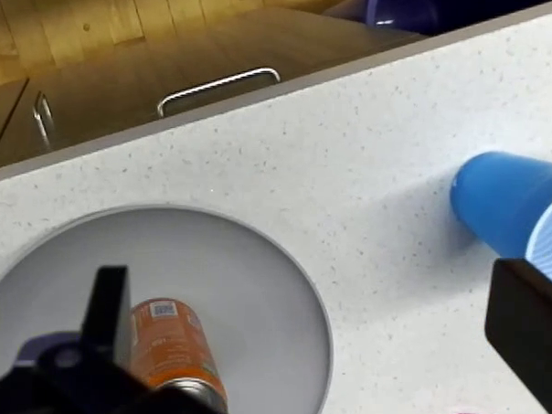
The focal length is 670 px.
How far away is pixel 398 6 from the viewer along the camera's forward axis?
3.785 ft

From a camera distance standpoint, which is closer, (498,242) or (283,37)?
(498,242)

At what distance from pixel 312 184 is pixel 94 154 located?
149mm

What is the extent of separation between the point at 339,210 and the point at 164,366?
0.175 meters

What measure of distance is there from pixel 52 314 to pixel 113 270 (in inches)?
12.60

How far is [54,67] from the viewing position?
1181mm

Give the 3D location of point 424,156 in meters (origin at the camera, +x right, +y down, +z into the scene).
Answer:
(0.101, -0.035, 0.487)

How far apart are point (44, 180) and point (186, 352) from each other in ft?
0.466

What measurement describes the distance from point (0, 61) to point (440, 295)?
93.8 cm

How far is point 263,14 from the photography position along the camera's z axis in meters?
1.150

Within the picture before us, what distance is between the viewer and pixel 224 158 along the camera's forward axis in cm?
44.3

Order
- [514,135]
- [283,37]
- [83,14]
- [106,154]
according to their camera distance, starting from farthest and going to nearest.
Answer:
[83,14]
[283,37]
[514,135]
[106,154]

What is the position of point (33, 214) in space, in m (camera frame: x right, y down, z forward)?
(-0.157, 0.005, 0.418)

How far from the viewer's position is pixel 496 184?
460 millimetres

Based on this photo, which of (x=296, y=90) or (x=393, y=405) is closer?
(x=296, y=90)

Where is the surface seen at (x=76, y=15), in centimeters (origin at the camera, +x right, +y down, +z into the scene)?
(-35.8, -34.5, 117.1)

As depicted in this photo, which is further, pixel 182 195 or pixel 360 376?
pixel 360 376

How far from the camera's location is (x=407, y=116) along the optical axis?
1.554 feet

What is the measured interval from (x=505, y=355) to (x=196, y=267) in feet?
1.044

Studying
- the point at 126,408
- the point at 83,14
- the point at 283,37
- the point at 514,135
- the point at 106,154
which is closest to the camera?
the point at 126,408

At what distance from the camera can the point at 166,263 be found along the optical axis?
1.492 feet

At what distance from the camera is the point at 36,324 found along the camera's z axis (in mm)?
441

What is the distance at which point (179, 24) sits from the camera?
122.5cm
